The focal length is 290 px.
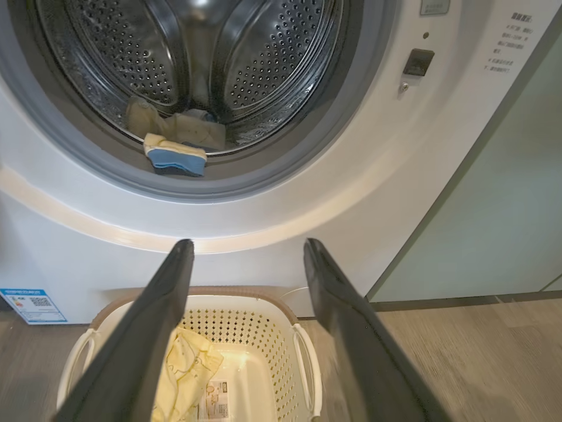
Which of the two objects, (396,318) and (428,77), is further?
(396,318)

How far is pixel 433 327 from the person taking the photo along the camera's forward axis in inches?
25.36

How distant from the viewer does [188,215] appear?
0.355 metres

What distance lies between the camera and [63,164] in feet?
0.902

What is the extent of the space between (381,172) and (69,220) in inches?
14.53

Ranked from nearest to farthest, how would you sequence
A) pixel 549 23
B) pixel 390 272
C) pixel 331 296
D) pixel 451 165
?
pixel 331 296, pixel 549 23, pixel 451 165, pixel 390 272

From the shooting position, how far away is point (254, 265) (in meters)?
0.418

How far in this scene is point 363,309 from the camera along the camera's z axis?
0.239ft

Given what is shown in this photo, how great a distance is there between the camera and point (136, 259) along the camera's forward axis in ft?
1.215

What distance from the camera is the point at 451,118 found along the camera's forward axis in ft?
0.968

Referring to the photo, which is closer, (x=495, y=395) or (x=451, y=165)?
(x=451, y=165)

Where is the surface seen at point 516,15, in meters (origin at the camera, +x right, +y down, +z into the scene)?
(0.192, -0.159, 0.234)

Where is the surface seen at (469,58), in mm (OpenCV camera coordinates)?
(165, -134, 256)

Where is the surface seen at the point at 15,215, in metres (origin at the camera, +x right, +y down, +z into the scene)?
(-0.302, 0.006, 0.286)

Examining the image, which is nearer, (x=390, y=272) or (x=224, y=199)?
(x=224, y=199)

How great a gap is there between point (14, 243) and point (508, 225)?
686 mm

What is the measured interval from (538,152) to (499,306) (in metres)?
0.526

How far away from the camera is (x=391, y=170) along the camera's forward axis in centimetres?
33.1

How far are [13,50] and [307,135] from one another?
272 millimetres

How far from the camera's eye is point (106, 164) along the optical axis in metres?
0.286

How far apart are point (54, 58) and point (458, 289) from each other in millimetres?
726

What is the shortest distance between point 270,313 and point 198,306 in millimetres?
116

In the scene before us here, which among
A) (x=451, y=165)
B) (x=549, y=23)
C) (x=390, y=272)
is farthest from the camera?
(x=390, y=272)
